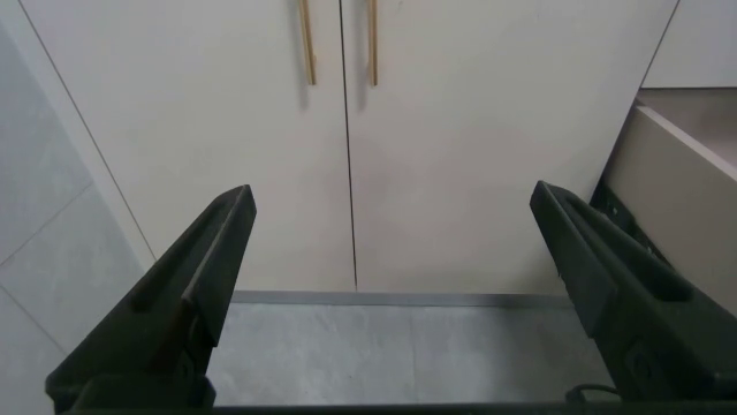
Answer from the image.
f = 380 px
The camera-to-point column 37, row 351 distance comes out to 538 mm.
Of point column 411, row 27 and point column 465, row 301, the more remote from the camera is point column 465, row 301.
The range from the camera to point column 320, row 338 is 867 mm.
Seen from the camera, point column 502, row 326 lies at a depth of 879 mm.
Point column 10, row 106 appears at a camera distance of 494 mm.
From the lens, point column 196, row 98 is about 544 mm away.
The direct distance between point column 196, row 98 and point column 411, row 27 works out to 322 mm.
